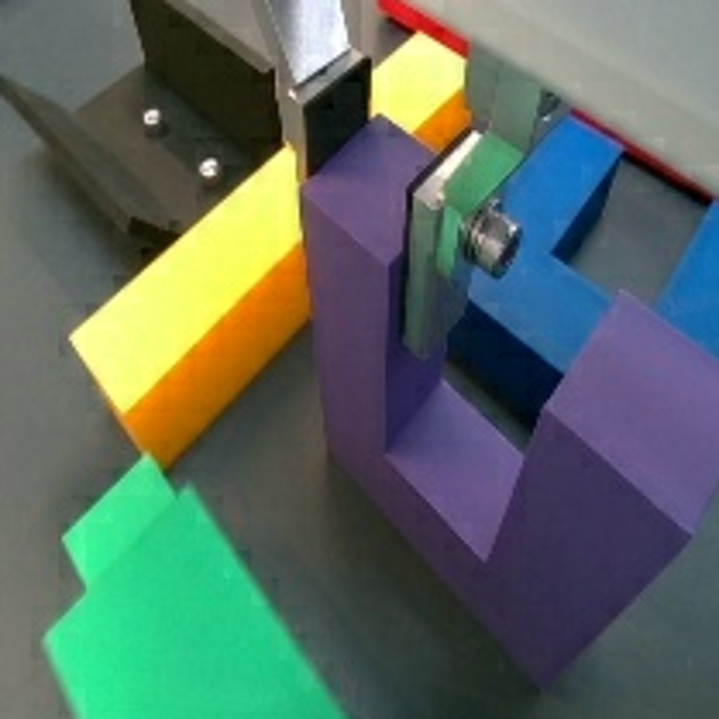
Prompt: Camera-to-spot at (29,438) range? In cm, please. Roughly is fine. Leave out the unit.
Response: 22

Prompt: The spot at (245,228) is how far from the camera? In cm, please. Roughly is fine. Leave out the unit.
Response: 22

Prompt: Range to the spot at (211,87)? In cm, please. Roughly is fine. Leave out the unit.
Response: 28

